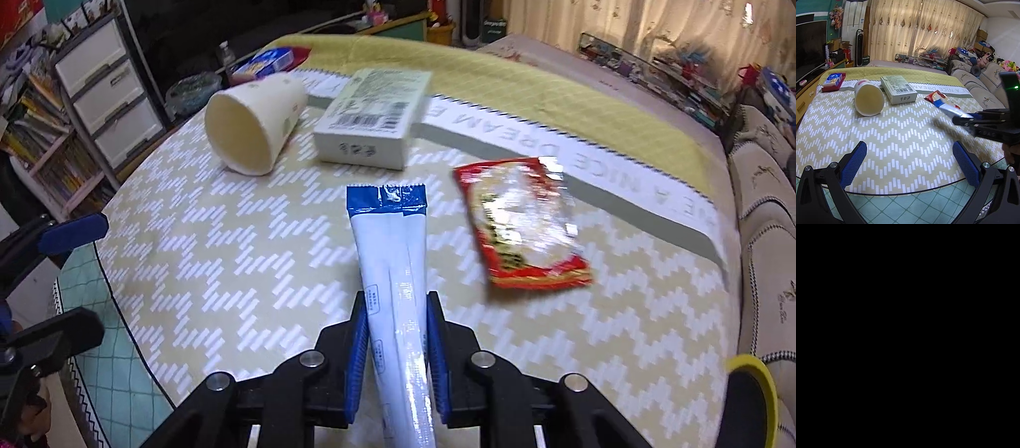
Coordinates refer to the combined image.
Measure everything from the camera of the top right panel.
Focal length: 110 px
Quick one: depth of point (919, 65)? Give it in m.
~2.32 m.
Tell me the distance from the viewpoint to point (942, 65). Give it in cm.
~237 cm.
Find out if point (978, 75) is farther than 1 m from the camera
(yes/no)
Yes.
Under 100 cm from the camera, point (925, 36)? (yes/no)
No.
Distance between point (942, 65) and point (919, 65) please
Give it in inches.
~24 in.
